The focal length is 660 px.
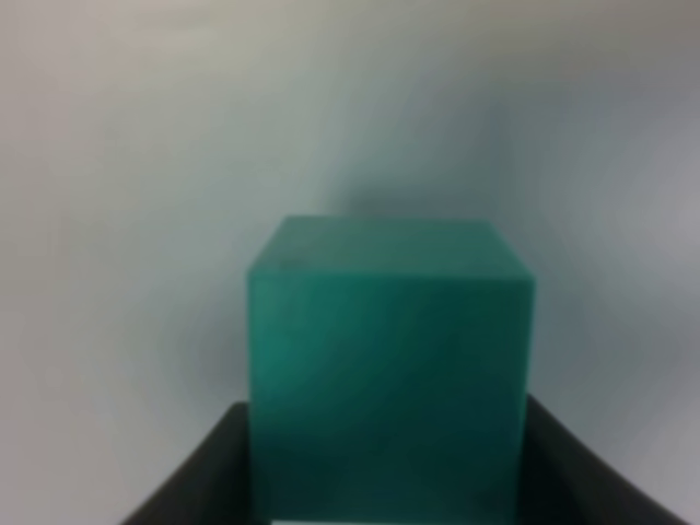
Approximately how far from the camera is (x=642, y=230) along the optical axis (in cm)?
19.6

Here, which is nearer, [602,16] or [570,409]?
[602,16]

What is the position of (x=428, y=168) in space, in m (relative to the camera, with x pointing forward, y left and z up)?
(0.182, -0.021, 0.026)

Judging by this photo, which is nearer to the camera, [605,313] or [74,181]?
[74,181]

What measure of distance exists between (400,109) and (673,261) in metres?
0.096

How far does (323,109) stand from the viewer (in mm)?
172

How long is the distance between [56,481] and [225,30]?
0.145 m

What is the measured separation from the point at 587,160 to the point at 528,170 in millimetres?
17

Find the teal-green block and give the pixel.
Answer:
(388,361)

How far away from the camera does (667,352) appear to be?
0.701 feet

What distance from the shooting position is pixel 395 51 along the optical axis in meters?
0.169

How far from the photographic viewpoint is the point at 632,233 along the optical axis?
0.643 feet

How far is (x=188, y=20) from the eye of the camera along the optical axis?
0.528ft

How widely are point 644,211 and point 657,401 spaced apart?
0.069 metres

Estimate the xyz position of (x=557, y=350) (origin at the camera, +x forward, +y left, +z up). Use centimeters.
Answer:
(20.9, -6.4, -2.7)

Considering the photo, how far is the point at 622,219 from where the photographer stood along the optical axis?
19.4 centimetres

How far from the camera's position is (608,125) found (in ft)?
0.598
